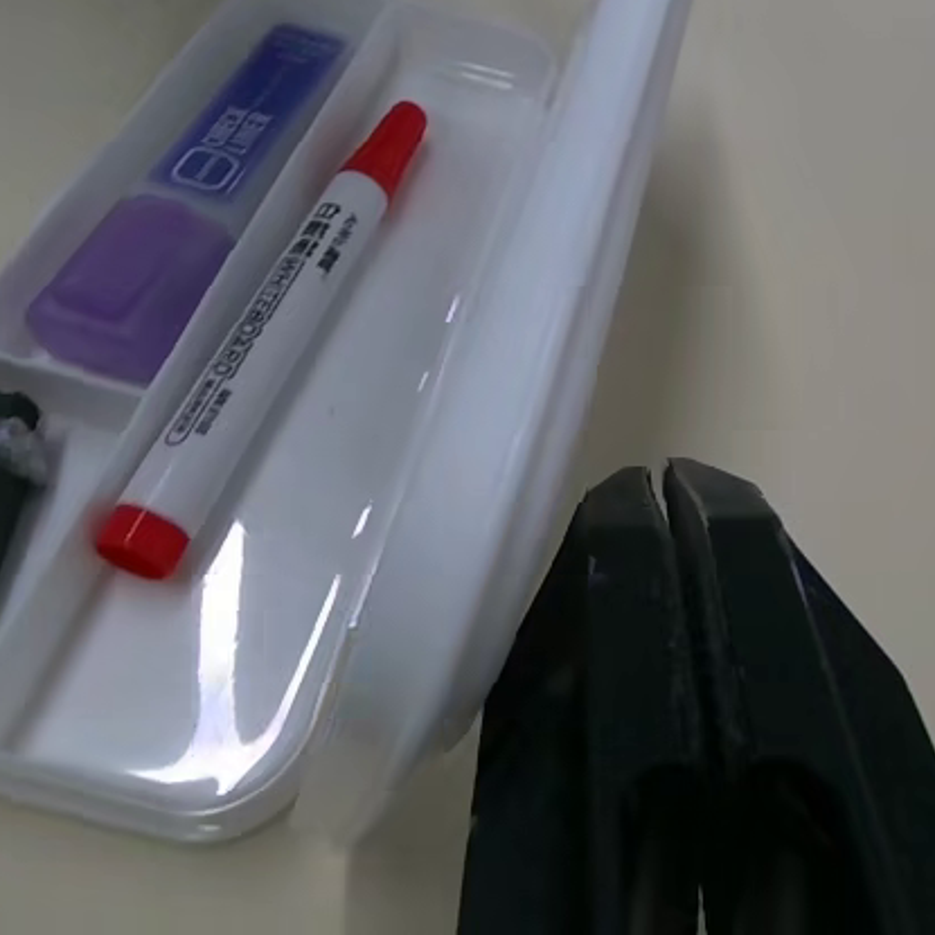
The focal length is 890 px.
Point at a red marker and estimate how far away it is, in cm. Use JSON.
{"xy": [271, 336], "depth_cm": 17.9}
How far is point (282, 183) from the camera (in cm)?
20.1
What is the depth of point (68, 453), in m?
0.165
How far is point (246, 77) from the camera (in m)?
0.219
